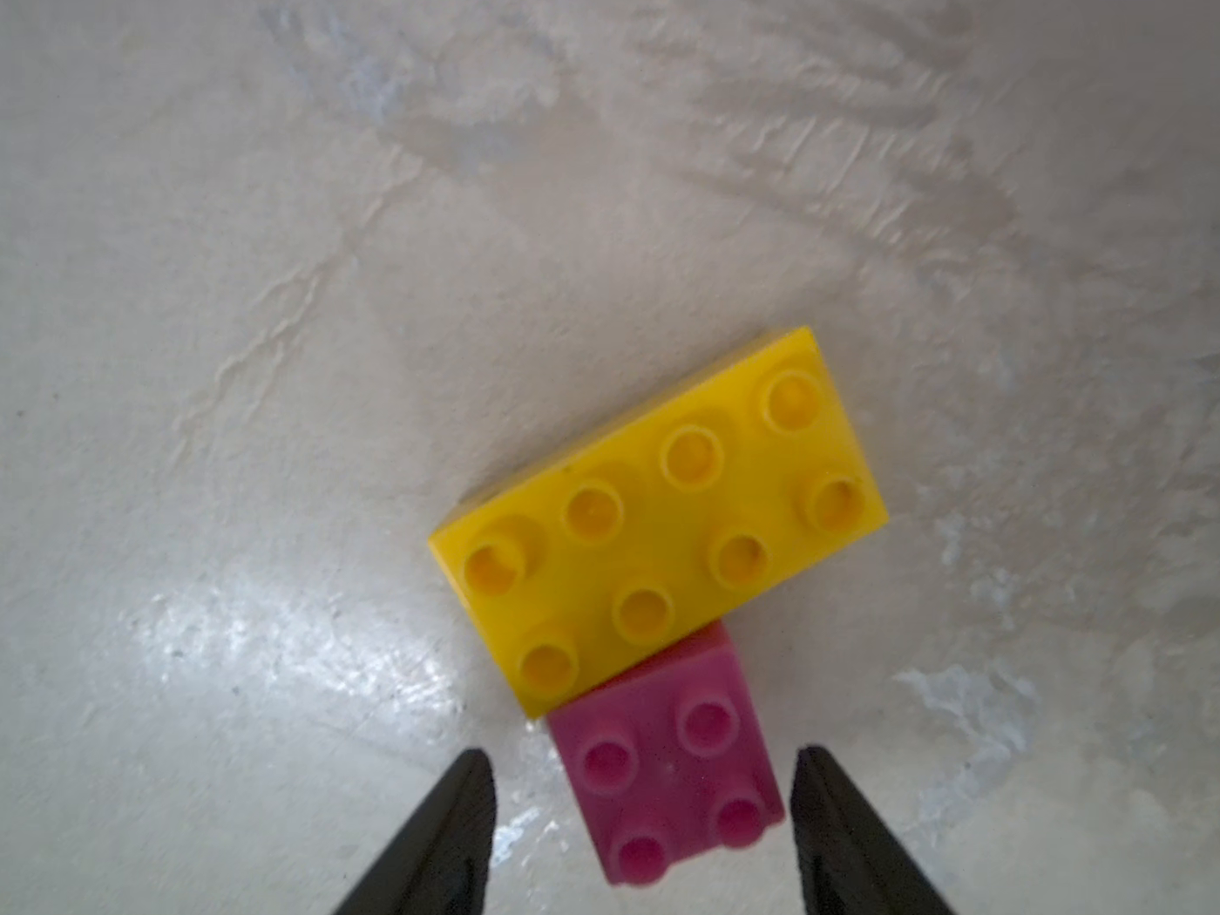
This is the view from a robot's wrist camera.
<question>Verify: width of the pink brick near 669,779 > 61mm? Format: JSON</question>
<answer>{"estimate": false}</answer>
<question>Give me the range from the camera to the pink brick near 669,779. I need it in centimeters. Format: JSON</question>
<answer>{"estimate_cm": 9.6}</answer>
